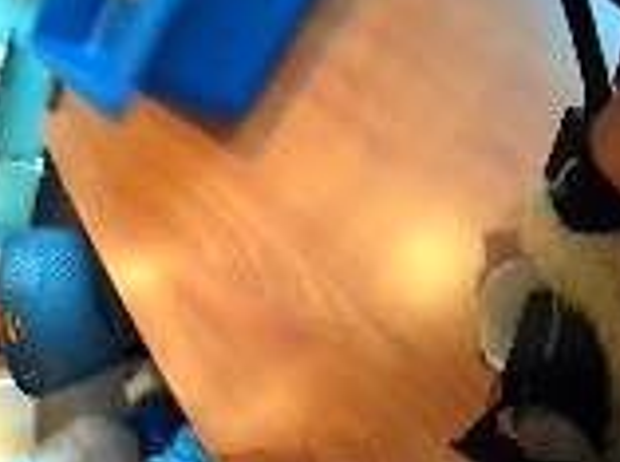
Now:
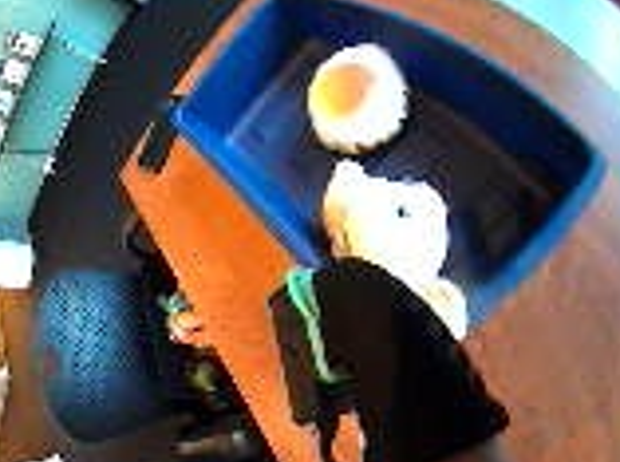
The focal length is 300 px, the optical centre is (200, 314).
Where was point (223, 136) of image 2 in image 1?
[80, 45]
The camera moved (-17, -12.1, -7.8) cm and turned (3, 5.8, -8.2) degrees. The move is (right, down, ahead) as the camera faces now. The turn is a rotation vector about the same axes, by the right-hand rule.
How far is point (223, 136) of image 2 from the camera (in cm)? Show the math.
In image 1: (80, 45)
Lens distortion: too large to triangulate
Estimated depth ~ 38.7 cm
